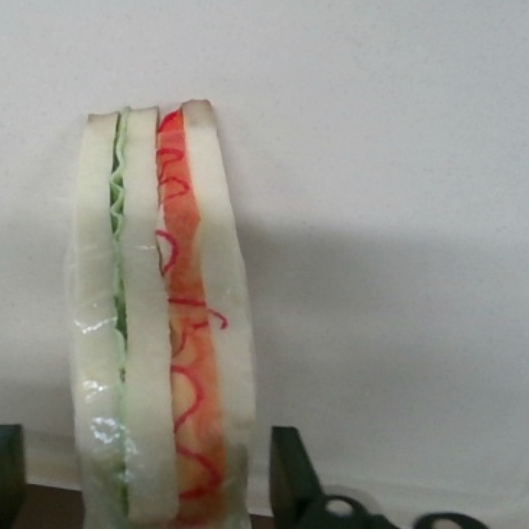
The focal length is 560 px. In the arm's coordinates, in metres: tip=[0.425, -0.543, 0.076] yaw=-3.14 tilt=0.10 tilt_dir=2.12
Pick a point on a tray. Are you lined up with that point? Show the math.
Tray: at (427, 81)
Where the gripper would land: (150, 445)
Error right in the picture ≈ 0.105 m
Error up in the picture ≈ 0.106 m
Picture right, in the arm's axes = (cos(yaw), sin(yaw)) = (cos(-3.14), sin(-3.14)) = (-1.000, -0.002)
Picture up, in the arm's axes = (-sin(yaw), cos(yaw)) = (0.002, -1.000)
Move = error right × picture right + error up × picture up = 0.105 × (-1.000, -0.002) + 0.106 × (0.002, -1.000) = (-0.105, -0.106) m
New position = tip + move = (0.425, -0.543) + (-0.105, -0.106) = (0.320, -0.649) m
Distance to move = √((-0.105)² + (-0.106)²) = 0.149 m
Lined up (within 0.02 m)? 0.149 ≥ 0.02, so no
